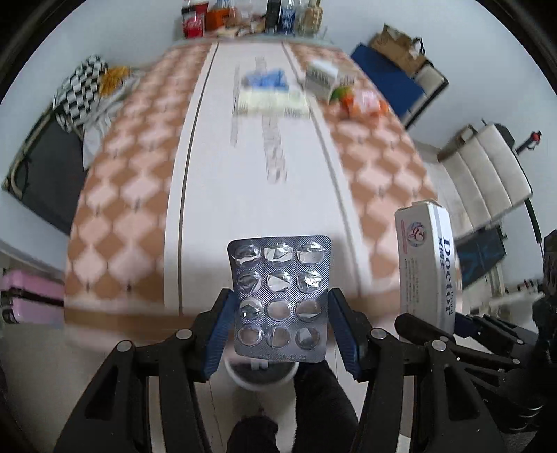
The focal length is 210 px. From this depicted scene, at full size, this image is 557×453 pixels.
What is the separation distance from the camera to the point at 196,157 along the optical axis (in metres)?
0.294

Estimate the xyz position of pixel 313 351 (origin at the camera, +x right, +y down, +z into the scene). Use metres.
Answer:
(0.020, 0.062, 0.102)

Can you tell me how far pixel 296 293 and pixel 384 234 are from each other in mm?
238

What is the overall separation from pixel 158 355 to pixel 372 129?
0.465 meters

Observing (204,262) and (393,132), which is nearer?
(204,262)

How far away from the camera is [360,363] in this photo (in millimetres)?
61

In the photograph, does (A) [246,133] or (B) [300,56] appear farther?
(B) [300,56]

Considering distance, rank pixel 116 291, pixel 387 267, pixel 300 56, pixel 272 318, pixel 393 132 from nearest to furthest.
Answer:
pixel 272 318 → pixel 116 291 → pixel 387 267 → pixel 393 132 → pixel 300 56

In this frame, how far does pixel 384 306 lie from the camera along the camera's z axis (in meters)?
0.257

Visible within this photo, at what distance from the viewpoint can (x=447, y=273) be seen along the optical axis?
4.39 inches

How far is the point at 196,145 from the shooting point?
30.2cm

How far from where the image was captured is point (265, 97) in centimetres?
35.4

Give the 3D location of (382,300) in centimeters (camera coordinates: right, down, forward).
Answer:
(14.5, 8.9, 25.9)

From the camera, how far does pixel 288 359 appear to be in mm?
102

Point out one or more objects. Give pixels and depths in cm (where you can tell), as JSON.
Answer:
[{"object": "white carton", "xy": [322, 78], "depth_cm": 36.4}, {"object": "checked cloth", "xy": [81, 94]}, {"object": "blue-and-white pack", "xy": [267, 90], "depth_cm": 36.3}, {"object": "table", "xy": [243, 195], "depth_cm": 28.2}, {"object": "used silver pill blister pack", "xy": [280, 279], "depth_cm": 10.8}, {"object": "white round bin", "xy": [261, 375]}]

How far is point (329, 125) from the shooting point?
349mm

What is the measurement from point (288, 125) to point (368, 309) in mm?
317

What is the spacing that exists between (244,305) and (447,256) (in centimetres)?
13.8
